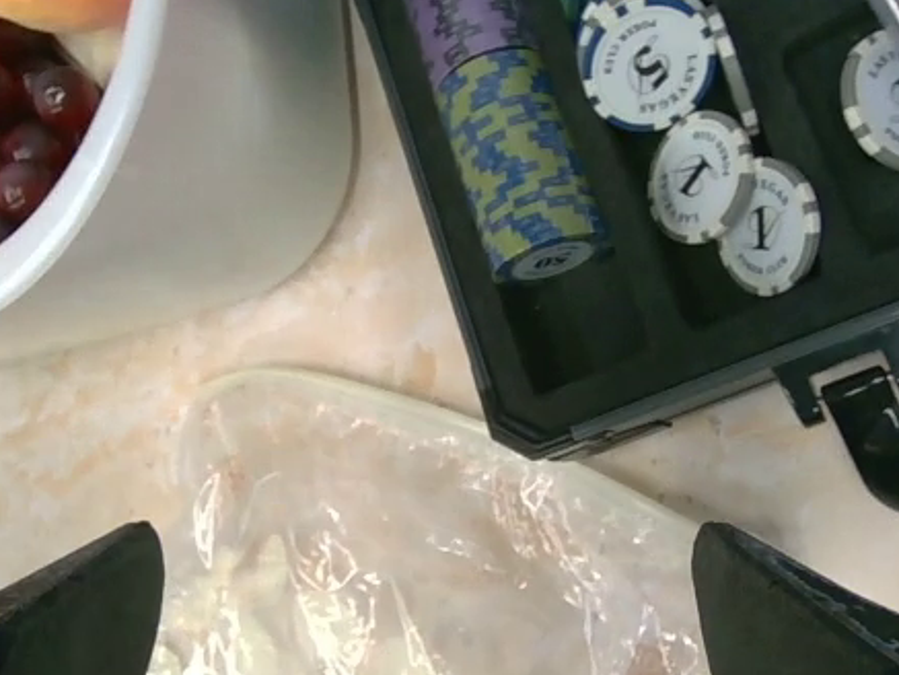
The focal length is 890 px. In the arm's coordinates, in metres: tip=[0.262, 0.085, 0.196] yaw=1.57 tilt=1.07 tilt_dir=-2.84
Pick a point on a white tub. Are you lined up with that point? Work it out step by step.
White tub: pixel (186, 215)
Going straight down, the gripper lands at: (684, 527)
Error right in the image ≈ -0.136 m
Error up in the image ≈ 0.103 m
Image right, in the arm's axes = (cos(yaw), sin(yaw)) = (cos(1.57), sin(1.57)) = (0.001, 1.000)
Image up, in the arm's axes = (-sin(yaw), cos(yaw)) = (-1.000, 0.001)
Move = error right · image right + error up · image up = -0.136 · (0.001, 1.000) + 0.103 · (-1.000, 0.001) = (-0.103, -0.136) m
Goal = tip + move = (0.262, 0.085) + (-0.103, -0.136) = (0.159, -0.051) m
Distance to move = √((-0.103)² + (-0.136)²) = 0.171 m
Lined up (within 0.02 m)? 0.171 ≥ 0.02, so no
